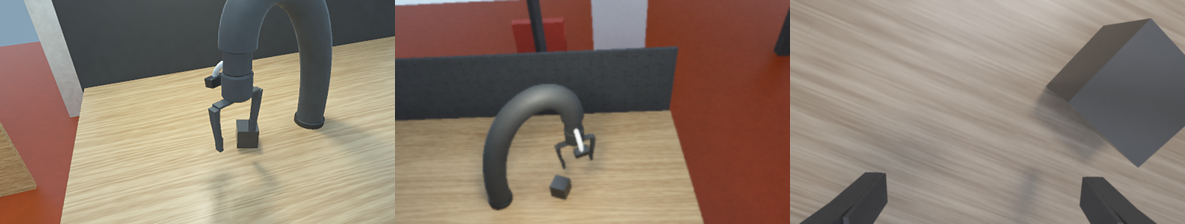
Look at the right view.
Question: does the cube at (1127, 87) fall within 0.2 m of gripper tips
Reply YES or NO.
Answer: YES

